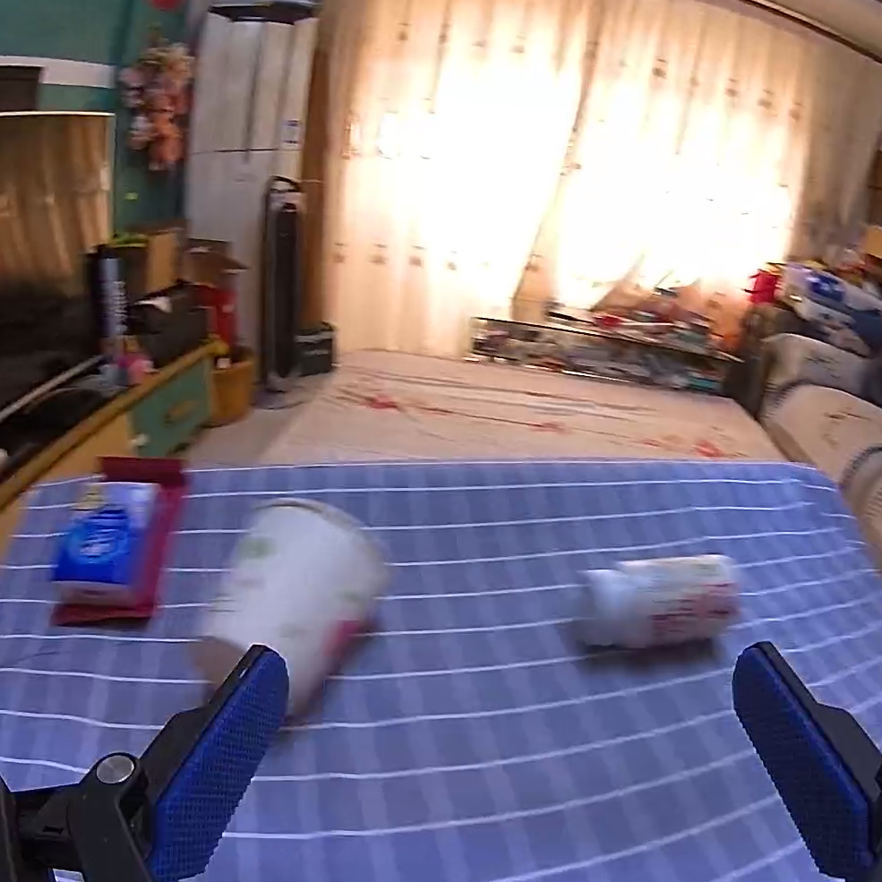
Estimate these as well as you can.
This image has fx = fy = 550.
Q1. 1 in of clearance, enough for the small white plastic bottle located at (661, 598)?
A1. No

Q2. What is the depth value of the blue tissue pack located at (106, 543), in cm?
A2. Roughly 23.4 cm

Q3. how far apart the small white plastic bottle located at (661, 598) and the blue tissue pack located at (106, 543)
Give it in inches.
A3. Roughly 11.3 in

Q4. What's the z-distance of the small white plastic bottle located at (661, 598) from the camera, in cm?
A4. Roughly 25.8 cm

